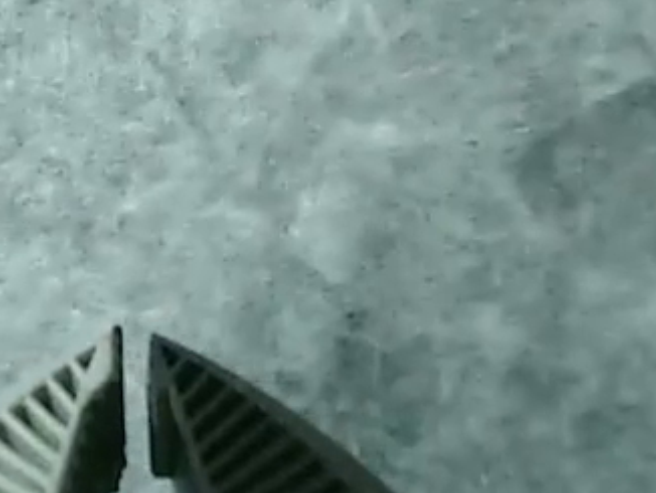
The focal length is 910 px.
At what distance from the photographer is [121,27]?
177 millimetres

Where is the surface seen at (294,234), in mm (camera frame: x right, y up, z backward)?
(-6, 2, -164)

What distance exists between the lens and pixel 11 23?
178mm

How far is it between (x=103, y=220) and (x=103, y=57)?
3.4 centimetres

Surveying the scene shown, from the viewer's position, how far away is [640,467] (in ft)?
0.503

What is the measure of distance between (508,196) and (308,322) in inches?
1.65

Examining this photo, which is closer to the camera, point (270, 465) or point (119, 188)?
point (270, 465)

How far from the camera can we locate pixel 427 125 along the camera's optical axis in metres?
0.169

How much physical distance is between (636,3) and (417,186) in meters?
0.055

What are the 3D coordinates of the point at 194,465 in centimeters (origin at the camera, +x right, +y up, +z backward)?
(-1.5, -2.5, -10.3)

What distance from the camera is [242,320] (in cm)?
15.9

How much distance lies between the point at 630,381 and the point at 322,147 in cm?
6.5

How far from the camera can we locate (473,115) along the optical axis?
0.170 meters

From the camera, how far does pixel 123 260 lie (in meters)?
0.163

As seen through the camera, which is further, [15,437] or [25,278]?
[25,278]

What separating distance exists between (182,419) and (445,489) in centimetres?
5.7

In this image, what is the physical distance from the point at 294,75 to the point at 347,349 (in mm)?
53

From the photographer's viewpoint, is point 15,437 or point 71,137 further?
point 71,137

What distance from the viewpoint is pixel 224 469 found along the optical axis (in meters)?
0.103

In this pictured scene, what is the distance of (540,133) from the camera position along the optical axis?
16.9 centimetres

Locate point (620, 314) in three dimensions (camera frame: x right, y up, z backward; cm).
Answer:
(4.9, -1.1, -16.0)
